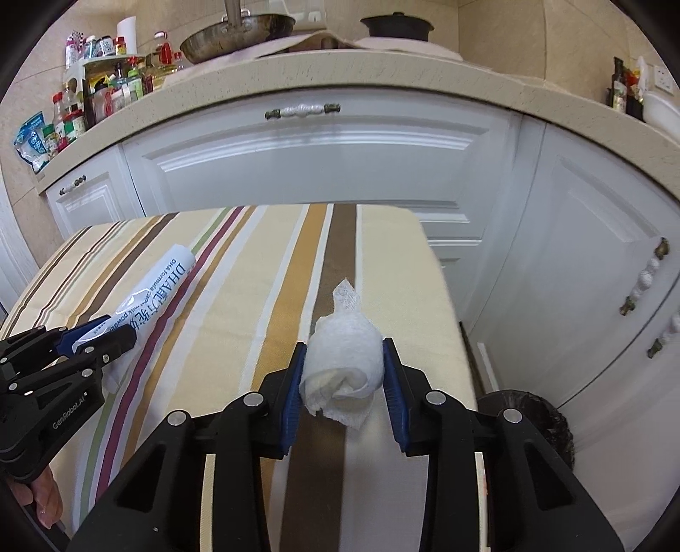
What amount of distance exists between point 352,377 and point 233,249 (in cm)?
22.2

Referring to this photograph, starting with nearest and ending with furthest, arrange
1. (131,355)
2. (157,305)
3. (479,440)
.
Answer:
(479,440) < (131,355) < (157,305)

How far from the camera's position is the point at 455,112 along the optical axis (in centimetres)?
35.1

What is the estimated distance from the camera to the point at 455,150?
1.329 feet

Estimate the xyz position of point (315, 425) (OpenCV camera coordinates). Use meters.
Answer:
(-0.016, 0.080, 0.132)

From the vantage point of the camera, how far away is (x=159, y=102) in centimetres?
27.9

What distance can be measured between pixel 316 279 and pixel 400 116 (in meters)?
0.333

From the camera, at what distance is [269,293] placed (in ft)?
0.695

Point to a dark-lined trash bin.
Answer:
(535, 420)

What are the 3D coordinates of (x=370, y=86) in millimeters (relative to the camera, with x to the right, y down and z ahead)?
(43, -313, 322)

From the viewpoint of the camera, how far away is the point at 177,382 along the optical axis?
0.484ft

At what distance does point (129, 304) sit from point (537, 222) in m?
0.592

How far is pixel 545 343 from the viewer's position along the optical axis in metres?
0.376

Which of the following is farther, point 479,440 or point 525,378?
point 525,378

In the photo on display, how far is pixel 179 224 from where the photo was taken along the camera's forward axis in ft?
1.047

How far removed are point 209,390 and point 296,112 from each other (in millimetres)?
383

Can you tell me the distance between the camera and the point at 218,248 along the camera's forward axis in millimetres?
267

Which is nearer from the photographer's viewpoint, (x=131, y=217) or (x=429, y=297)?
(x=429, y=297)

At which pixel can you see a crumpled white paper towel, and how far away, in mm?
(344,364), 91 mm

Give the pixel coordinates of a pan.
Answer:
(238, 33)
